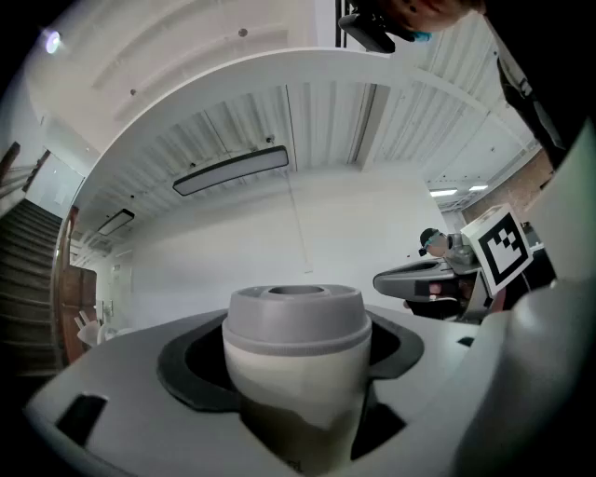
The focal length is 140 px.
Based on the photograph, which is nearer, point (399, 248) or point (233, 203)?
point (399, 248)

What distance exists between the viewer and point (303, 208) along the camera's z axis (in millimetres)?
1483

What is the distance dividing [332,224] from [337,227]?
0.061 m

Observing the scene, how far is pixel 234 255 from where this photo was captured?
138.8cm

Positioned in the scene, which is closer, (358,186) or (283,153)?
(283,153)

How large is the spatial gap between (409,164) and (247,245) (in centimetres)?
246.6

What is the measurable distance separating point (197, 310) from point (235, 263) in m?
0.701

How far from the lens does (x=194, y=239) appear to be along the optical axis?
148.4 cm

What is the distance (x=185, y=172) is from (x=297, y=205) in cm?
133.0

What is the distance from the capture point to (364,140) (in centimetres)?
125.5

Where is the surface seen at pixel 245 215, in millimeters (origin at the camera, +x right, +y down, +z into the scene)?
(-580, -268, 1513)

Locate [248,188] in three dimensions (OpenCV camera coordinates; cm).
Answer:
(-60.1, -62.8, 162.2)

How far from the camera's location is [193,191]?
1114 millimetres

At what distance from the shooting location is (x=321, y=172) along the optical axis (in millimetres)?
1608

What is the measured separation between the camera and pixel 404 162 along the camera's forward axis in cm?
159.5

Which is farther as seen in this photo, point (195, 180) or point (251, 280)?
point (251, 280)

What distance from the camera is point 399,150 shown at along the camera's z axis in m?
1.431
